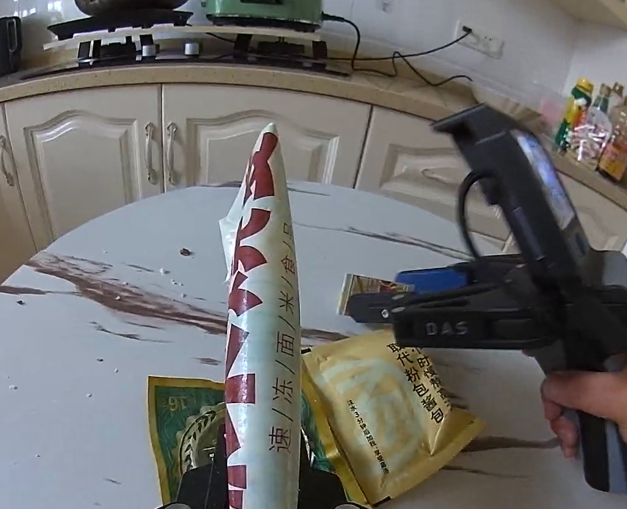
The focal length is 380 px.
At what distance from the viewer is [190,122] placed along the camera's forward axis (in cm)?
71.9

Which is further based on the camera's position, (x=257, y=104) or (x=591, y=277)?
(x=257, y=104)

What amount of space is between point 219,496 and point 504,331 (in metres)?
0.139

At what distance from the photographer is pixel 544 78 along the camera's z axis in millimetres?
1188

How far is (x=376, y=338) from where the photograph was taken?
8.79 inches

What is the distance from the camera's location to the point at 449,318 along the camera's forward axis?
0.173m

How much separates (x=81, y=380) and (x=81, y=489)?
2.65 inches

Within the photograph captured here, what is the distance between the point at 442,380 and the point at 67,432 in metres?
0.223

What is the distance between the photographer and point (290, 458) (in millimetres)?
71

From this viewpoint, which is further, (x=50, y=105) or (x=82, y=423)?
(x=50, y=105)

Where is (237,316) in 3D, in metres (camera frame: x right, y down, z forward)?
(-0.017, 0.014, 0.085)

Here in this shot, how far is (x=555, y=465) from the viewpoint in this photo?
0.190 metres

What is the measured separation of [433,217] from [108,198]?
70.1cm

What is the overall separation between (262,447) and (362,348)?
150 mm

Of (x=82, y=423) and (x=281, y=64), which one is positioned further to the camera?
(x=281, y=64)

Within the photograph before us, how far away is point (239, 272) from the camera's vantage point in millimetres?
91

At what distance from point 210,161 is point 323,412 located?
67.6 cm

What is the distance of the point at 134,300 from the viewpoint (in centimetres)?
24.1

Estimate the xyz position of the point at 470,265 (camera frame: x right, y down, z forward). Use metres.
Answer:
(0.110, 0.003, 0.260)

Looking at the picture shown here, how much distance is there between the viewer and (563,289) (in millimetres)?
148

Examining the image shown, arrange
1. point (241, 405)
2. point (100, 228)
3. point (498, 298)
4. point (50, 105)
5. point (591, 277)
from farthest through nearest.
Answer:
point (50, 105) > point (100, 228) > point (498, 298) > point (591, 277) > point (241, 405)

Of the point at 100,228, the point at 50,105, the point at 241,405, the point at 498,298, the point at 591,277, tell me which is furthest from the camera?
the point at 50,105

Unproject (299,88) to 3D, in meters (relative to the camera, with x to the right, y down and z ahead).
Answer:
(-0.017, -0.316, 0.691)
